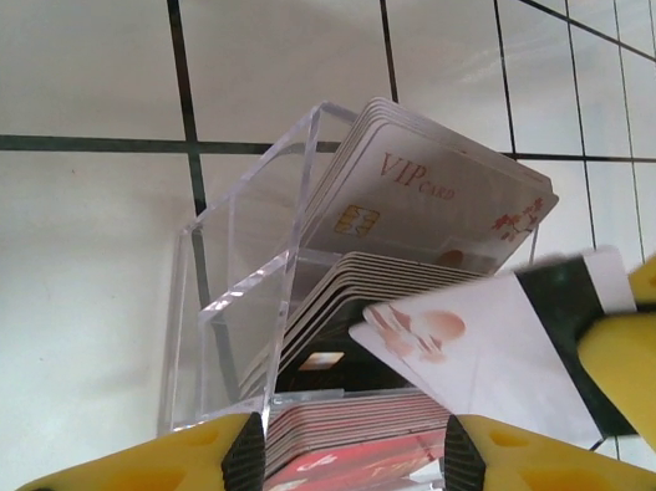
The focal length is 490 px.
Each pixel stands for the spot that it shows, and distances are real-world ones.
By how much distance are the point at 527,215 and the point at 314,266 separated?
7.9cm

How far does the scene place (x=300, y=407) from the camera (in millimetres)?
115

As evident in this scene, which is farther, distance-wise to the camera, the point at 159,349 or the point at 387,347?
the point at 159,349

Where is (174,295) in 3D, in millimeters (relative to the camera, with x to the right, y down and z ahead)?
(-46, 15, 151)

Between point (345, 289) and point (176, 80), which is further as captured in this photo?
point (176, 80)

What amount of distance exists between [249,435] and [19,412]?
0.074 metres

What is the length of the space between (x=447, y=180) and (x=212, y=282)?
0.080 m

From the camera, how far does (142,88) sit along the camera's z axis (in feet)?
0.492

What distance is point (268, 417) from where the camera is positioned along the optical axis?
115 millimetres

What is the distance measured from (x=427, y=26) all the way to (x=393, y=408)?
189 mm

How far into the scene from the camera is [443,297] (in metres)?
0.106

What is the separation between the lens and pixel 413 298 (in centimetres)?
11.0

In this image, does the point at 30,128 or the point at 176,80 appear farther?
the point at 176,80

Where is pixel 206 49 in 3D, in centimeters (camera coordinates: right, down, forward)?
(-4.0, -6.5, 16.4)

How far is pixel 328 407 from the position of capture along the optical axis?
0.394ft

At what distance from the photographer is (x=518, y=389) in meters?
0.120

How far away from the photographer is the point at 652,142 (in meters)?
0.454

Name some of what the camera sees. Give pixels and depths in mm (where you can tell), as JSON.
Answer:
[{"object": "clear plastic tray", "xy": [230, 317]}, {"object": "single pale card", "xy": [487, 354], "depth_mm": 113}]
